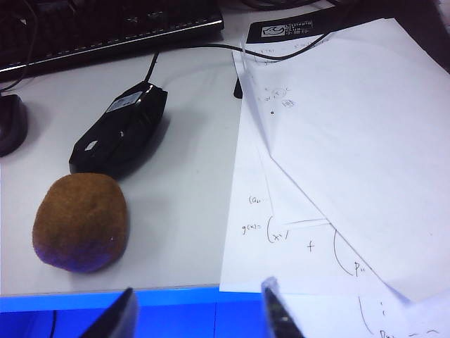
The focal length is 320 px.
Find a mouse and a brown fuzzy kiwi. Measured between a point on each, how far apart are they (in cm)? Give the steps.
Mouse: pixel (13, 110), depth ≈ 34.3 cm
Brown fuzzy kiwi: pixel (80, 228), depth ≈ 19.9 cm
Gap across the image ≈ 17.1 cm
Depth gap = 34.3 - 19.9 = 14.4 cm
Straight-line distance = sqrt(gap across the image^2 + depth gap^2) = sqrt(17.1^2 + 14.4^2) = 22.4 cm
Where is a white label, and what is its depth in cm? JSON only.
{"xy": [129, 100], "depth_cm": 29.5}
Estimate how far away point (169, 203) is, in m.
0.260
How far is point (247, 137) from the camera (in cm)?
30.6
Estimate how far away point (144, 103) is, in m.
0.285
